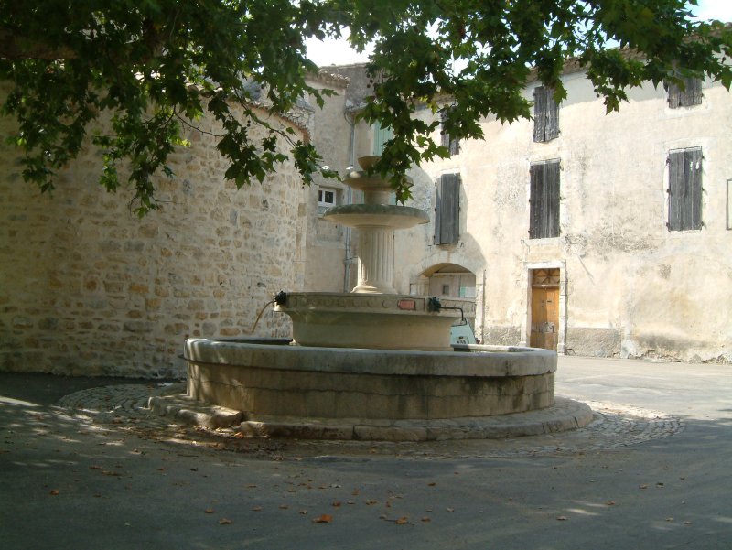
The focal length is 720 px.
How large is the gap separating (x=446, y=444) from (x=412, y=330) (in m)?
1.83

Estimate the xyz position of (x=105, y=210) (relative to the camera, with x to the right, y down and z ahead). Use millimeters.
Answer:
(-3844, -946, 10641)

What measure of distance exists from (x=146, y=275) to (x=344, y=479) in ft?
22.8

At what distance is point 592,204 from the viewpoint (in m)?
20.5

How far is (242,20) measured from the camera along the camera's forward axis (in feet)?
21.7

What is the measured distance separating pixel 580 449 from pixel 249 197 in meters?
7.64

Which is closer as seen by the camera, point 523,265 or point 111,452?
point 111,452

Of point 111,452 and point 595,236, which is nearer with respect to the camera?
point 111,452

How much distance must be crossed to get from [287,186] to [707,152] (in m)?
11.7

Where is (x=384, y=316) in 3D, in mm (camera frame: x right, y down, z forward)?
(193, 425, 7430)

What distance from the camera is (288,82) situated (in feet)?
19.4

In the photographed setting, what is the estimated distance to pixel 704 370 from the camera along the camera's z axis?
15797 mm

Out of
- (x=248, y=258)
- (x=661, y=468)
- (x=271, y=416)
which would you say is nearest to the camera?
(x=661, y=468)

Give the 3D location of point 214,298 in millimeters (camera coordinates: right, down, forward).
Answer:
(-2387, 375, 11359)

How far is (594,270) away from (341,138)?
10.8m

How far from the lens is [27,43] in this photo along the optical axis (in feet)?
17.3

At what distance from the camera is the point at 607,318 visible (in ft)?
65.5

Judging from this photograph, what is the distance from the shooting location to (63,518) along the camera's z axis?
11.7 feet

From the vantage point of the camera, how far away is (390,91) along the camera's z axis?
631cm

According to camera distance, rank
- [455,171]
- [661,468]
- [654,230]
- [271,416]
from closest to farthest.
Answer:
1. [661,468]
2. [271,416]
3. [654,230]
4. [455,171]

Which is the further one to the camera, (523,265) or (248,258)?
(523,265)

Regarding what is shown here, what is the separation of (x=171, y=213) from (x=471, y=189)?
46.1ft

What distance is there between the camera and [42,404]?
306 inches
